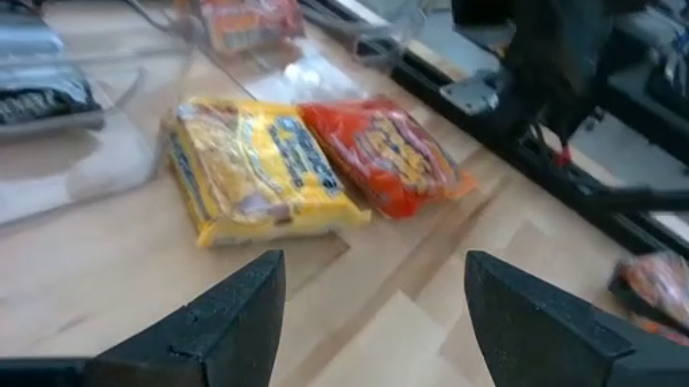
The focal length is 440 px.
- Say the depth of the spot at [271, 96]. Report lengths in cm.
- 42.2 cm.
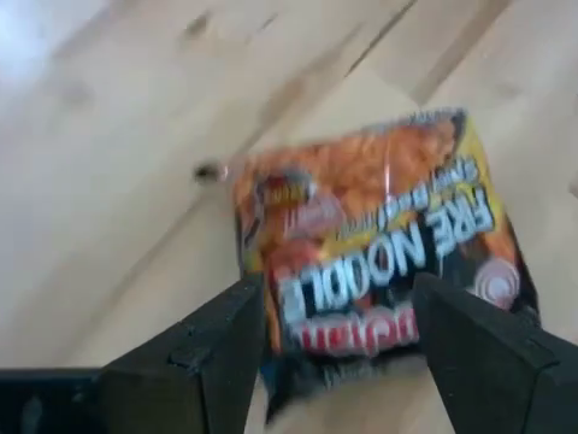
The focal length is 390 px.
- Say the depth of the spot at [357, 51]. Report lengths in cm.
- 21.9 cm.
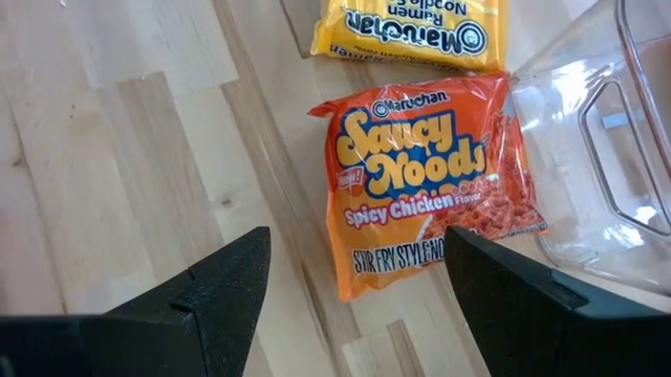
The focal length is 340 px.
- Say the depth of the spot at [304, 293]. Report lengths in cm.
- 21.3 cm.
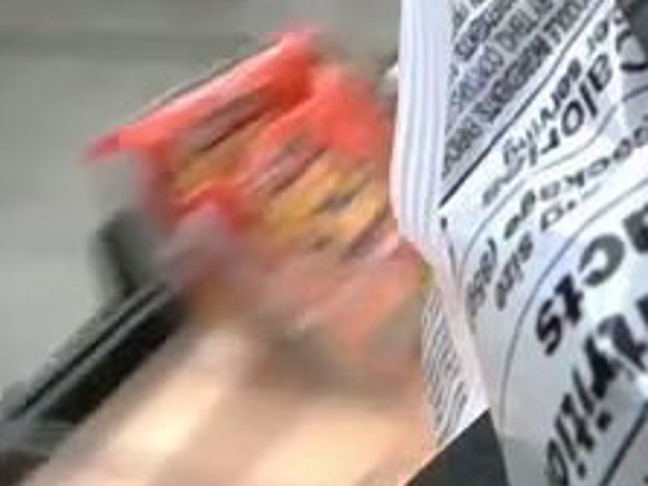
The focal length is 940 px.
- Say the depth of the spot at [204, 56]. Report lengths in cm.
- 344.2 cm.
